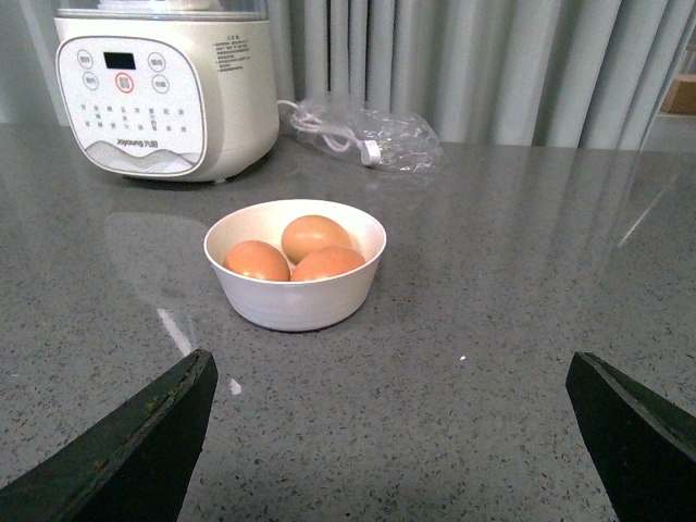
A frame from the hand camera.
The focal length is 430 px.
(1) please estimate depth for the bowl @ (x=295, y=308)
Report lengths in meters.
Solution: 0.251 m
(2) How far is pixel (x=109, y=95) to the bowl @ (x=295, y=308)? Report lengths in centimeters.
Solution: 32.4 cm
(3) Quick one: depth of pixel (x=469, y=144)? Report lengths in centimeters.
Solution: 67.5 cm
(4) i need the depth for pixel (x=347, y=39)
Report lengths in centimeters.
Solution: 61.9 cm
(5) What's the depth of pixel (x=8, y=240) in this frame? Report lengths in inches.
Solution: 14.7 in
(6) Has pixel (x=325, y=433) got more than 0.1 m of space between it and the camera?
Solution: yes
